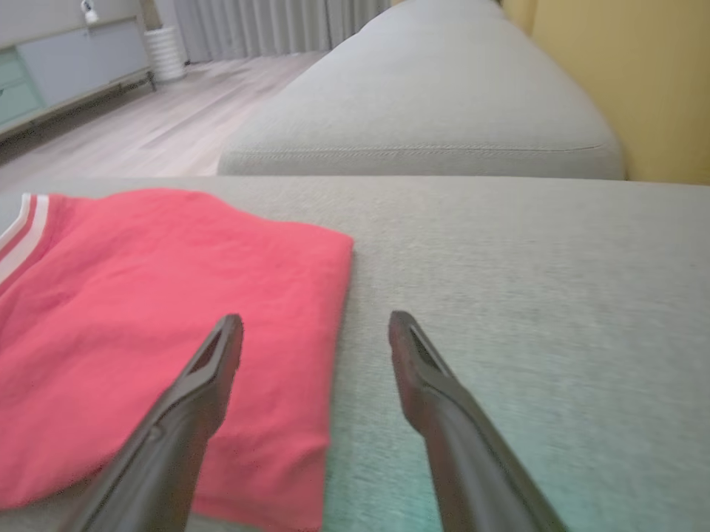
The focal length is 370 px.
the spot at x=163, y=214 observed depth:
7 inches
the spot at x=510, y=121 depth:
19 inches
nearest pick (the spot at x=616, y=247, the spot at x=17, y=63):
The spot at x=616, y=247
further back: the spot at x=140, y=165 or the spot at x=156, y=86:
The spot at x=156, y=86
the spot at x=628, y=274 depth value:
8 inches
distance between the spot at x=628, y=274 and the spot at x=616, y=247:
1 inch
